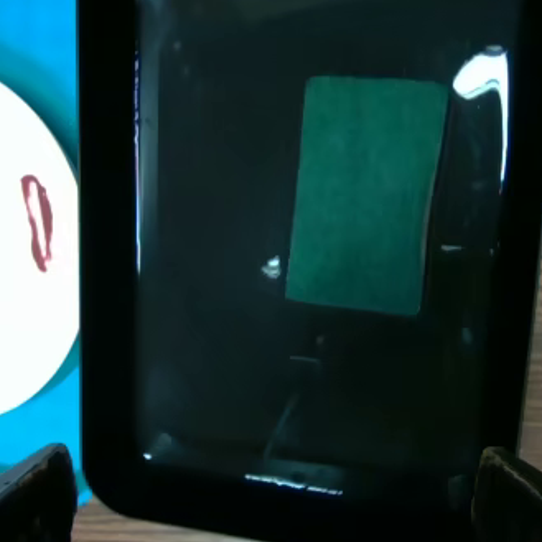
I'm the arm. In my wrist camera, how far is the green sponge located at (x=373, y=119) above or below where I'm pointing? 4.2 centimetres up
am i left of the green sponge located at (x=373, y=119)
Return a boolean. True
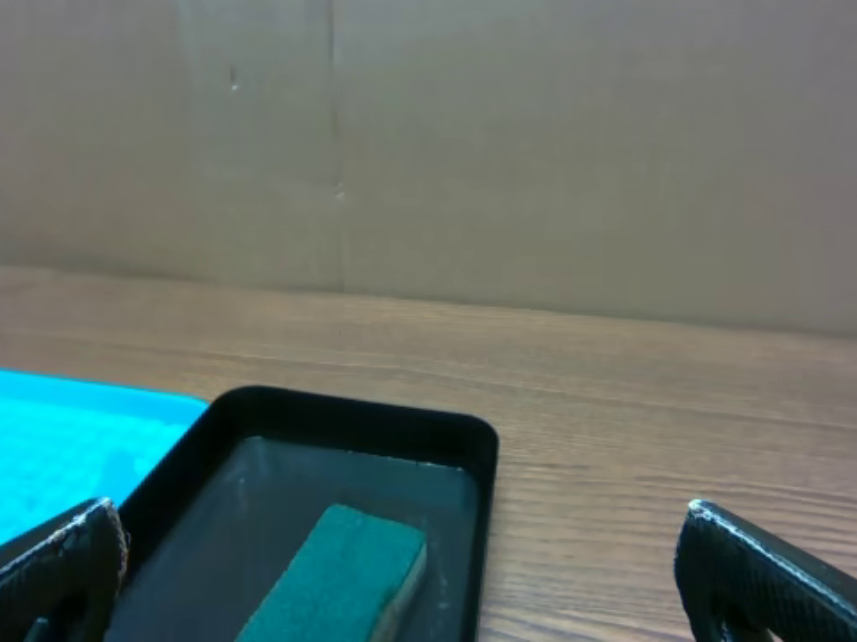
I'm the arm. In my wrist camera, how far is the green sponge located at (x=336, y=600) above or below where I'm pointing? 15.0 centimetres down
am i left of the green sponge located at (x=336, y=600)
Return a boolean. False
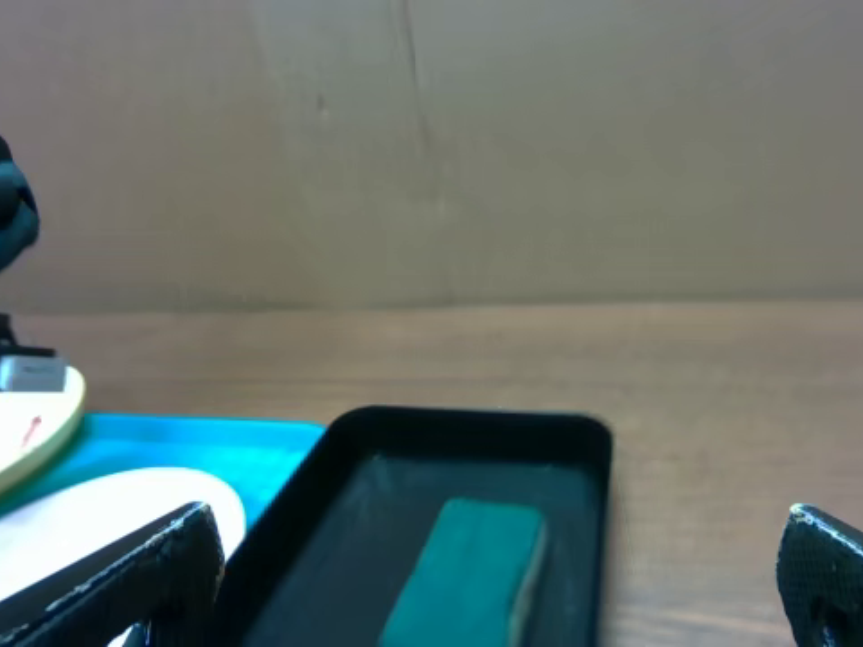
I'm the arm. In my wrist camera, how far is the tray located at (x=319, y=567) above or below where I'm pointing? 19.1 centimetres down
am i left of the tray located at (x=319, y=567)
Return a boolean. False
